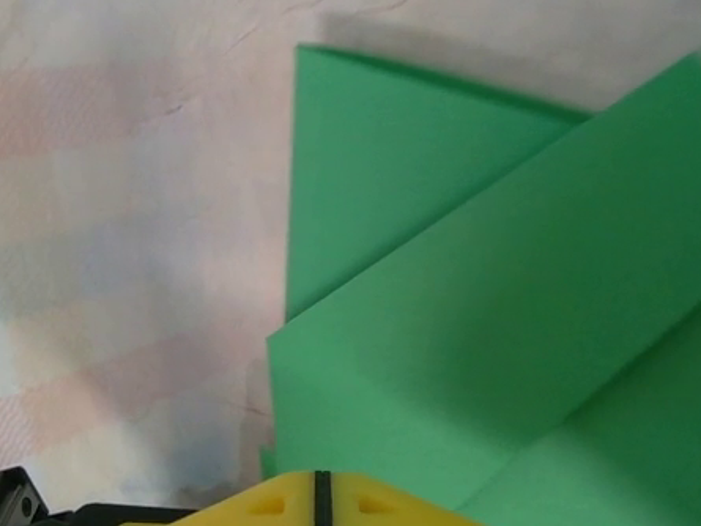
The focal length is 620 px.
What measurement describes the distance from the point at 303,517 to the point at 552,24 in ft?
0.23

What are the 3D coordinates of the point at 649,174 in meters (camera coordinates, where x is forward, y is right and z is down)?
(0.078, 0.037, -0.011)

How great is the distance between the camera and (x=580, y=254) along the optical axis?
86 millimetres

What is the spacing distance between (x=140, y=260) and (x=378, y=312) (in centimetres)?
10.2

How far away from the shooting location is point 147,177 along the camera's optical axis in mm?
172

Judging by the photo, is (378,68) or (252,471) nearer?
(378,68)

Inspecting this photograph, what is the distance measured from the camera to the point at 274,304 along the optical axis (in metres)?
0.14

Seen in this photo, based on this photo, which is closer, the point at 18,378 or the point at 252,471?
the point at 252,471

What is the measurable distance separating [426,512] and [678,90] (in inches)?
2.27

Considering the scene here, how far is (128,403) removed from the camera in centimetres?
23.2

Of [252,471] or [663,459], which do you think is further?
[252,471]

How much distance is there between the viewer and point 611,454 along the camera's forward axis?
0.301 feet

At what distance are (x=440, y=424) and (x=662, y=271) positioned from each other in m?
0.05

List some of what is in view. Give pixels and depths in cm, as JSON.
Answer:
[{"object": "paper", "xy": [574, 304], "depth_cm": 8.9}]

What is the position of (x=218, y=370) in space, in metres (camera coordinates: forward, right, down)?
(0.172, -0.037, 0.030)

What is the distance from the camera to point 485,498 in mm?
112

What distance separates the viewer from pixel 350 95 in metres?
0.11

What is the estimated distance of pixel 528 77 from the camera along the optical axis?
0.09 m
